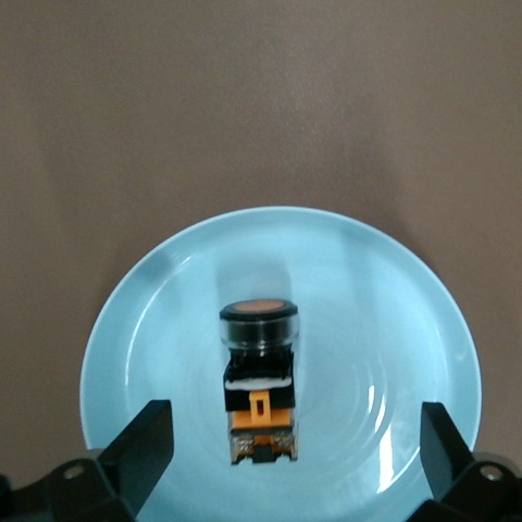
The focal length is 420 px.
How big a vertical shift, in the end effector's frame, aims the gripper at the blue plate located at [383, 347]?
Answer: Up 1.8 centimeters
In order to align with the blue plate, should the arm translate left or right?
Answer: Right
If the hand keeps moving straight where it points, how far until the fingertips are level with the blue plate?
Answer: 4.6 centimeters
